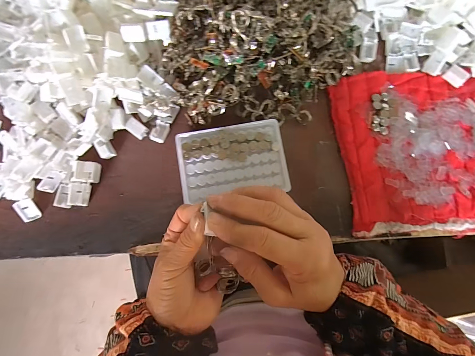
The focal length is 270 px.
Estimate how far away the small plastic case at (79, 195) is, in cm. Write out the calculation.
Opposite edges: (79, 182), (79, 206)
True span ≈ 3.0 cm
Span in the image = 206 - 182 = 24 px
Distance from the camera = focal length × true span / span in the image = 270 × 3.0 / 24 = 33.8 cm
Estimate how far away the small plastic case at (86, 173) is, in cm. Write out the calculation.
Opposite edges: (71, 171), (101, 171)
True span ≈ 3.7 cm
Span in the image = 101 - 71 = 30 px
Distance from the camera = focal length × true span / span in the image = 270 × 3.7 / 30 = 33.3 cm
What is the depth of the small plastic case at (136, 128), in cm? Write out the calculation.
Opposite edges: (125, 120), (146, 136)
True span ≈ 3.5 cm
Span in the image = √((146 - 125)² + (136 - 120)²) = 26 px
Distance from the camera = focal length × true span / span in the image = 270 × 3.5 / 26 = 36.3 cm
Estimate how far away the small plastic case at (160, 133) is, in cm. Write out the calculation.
Opposite edges: (164, 122), (155, 141)
True span ≈ 2.8 cm
Span in the image = √((164 - 155)² + (141 - 122)²) = 21 px
Distance from the camera = focal length × true span / span in the image = 270 × 2.8 / 21 = 36.0 cm
